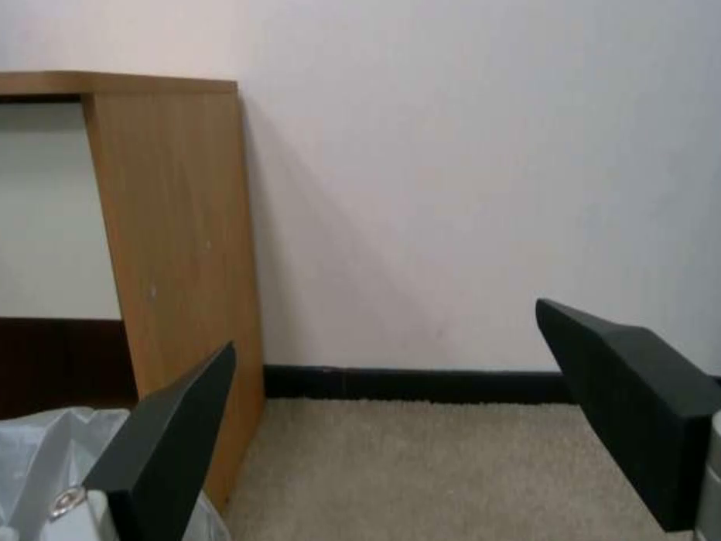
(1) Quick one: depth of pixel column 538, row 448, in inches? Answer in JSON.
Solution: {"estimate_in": 24.9}
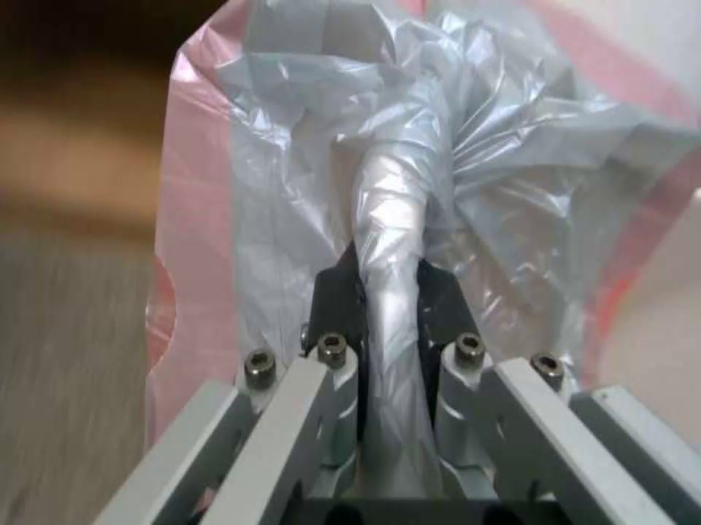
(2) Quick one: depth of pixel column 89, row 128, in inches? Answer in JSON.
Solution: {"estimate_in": 16.2}
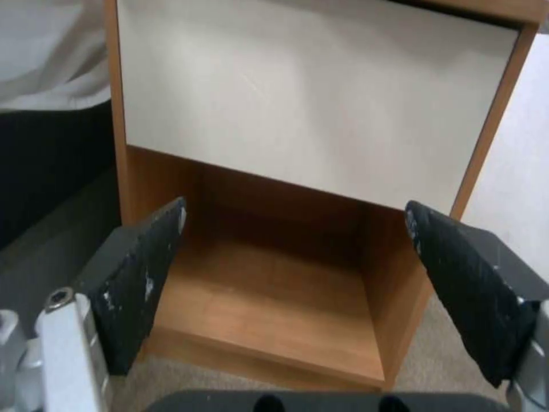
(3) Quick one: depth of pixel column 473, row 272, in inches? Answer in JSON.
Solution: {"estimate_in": 3.4}
